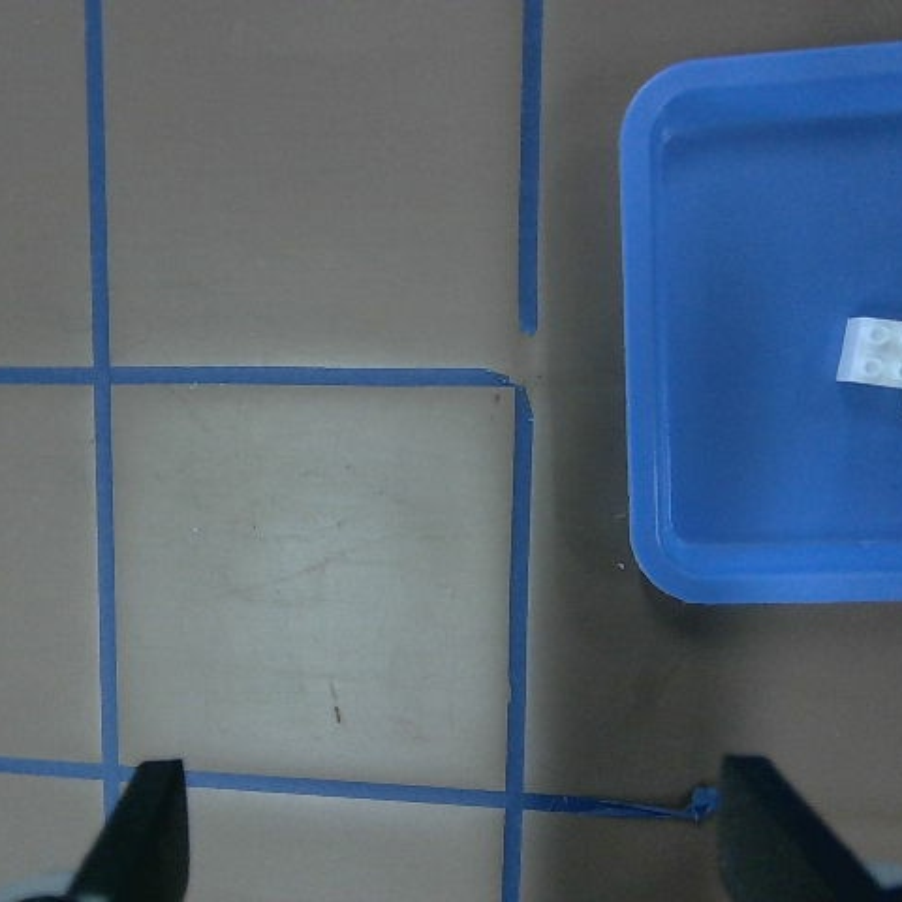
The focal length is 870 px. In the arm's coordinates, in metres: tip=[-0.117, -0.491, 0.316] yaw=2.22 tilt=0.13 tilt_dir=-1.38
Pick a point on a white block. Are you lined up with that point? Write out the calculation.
White block: pixel (884, 348)
Spot straight below the gripper: (487, 524)
Gap right in the picture: about 0.195 m
Gap up in the picture: about 0.089 m
Picture right, in the arm's axes = (cos(yaw), sin(yaw)) = (cos(2.22), sin(2.22)) = (-0.605, 0.797)
Picture up, in the arm's axes = (-sin(yaw), cos(yaw)) = (-0.797, -0.605)
Move = gap right * picture right + gap up * picture up = 0.195 * (-0.605, 0.797) + 0.089 * (-0.797, -0.605) = (-0.189, 0.102) m
Goal = tip + move = (-0.117, -0.491) + (-0.189, 0.102) = (-0.306, -0.389) m
Distance to move = sqrt((-0.189)^2 + 0.102^2) = 0.215 m
Lined up (within 0.02 m)? 0.215 >= 0.02, so no
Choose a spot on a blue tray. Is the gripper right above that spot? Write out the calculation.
Blue tray: pixel (805, 188)
Spot straight below the gripper: (487, 524)
Gap right in the picture: about 0.163 m
Gap up in the picture: about 0.171 m
Picture right, in the arm's axes = (cos(yaw), sin(yaw)) = (cos(2.22), sin(2.22)) = (-0.605, 0.797)
Picture up, in the arm's axes = (-sin(yaw), cos(yaw)) = (-0.797, -0.605)
Move = gap right * picture right + gap up * picture up = 0.163 * (-0.605, 0.797) + 0.171 * (-0.797, -0.605) = (-0.235, 0.026) m
Goal = tip + move = (-0.117, -0.491) + (-0.235, 0.026) = (-0.352, -0.465) m
Distance to move = sqrt((-0.235)^2 + 0.026^2) = 0.236 m
Lined up (within 0.02 m)? 0.236 >= 0.02, so no
